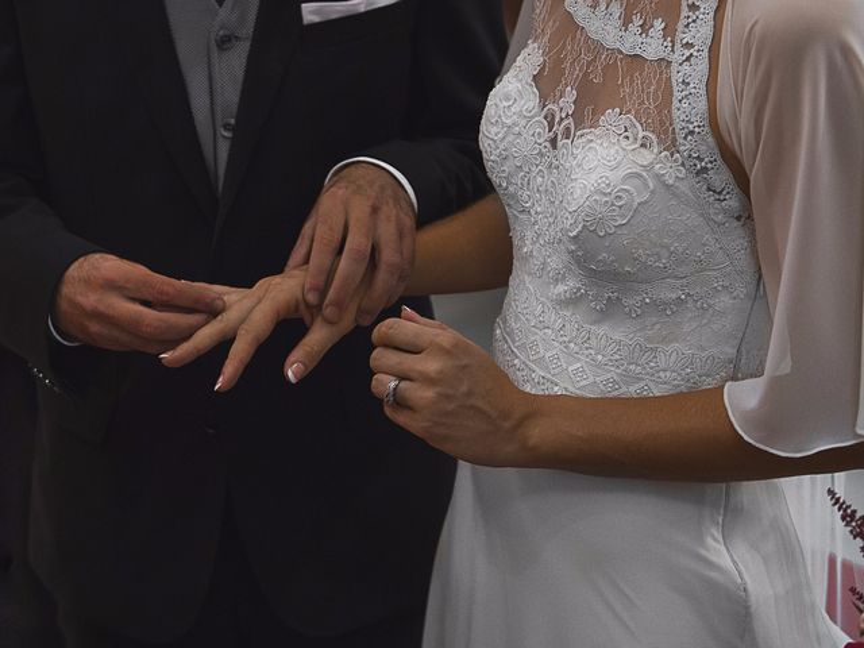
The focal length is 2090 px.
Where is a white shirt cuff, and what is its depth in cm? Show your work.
Pixel: (382, 166)
Edge pixels: (340, 162), (413, 188)
Apparent span = √((413 - 340)² + (188 - 162)²) = 77 px
Actual span ≈ 7.2 cm
Distance = focal length · actual span / apparent span = 2090 · 7.2 / 77 = 195.4 cm
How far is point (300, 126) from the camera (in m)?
1.944
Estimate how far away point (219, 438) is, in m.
1.984
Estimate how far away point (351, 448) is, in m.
2.036
